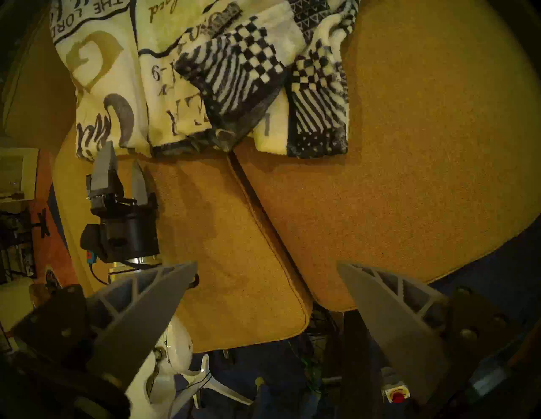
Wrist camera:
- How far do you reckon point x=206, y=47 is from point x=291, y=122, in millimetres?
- About 121 millimetres.
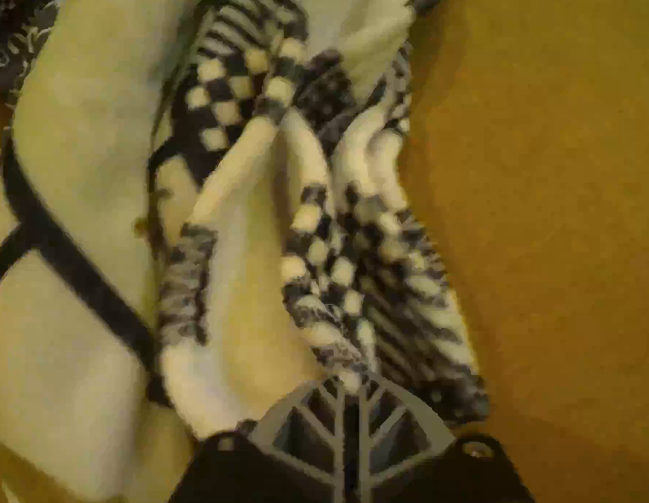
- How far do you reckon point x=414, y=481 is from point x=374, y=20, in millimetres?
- About 205 millimetres.
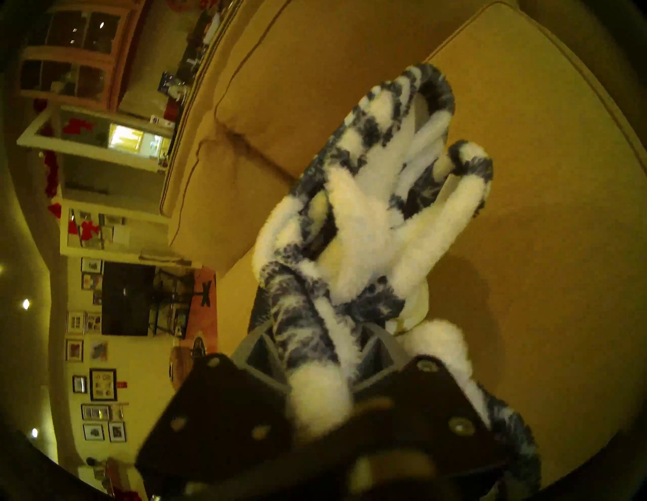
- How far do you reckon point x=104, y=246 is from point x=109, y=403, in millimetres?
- About 2785 millimetres.
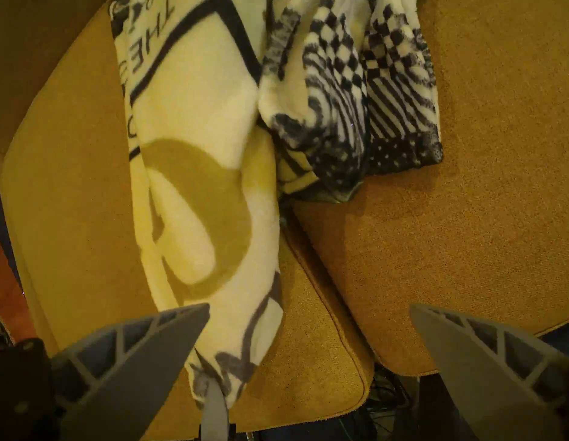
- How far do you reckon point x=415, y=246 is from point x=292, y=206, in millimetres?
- About 134 millimetres.
